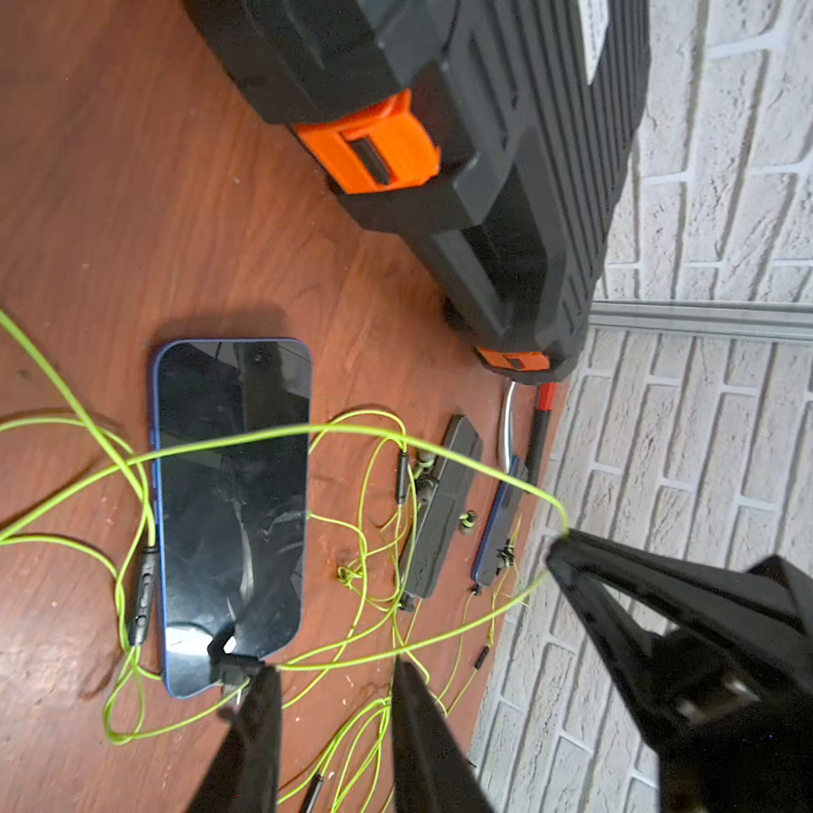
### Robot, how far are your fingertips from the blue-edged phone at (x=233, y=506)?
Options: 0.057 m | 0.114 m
0.114 m

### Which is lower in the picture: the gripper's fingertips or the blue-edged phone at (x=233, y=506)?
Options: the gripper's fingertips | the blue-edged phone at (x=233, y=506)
the gripper's fingertips

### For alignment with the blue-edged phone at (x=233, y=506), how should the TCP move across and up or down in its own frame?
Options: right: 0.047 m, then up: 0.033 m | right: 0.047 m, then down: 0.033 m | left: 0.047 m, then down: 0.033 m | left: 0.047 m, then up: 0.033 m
left: 0.047 m, then down: 0.033 m

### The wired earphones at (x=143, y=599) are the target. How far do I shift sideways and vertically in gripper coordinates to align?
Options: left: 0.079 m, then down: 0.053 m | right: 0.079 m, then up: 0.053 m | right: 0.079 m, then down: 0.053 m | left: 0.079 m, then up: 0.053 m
left: 0.079 m, then down: 0.053 m

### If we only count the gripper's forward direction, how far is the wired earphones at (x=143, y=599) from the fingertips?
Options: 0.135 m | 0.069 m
0.069 m

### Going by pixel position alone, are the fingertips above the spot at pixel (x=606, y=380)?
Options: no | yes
no

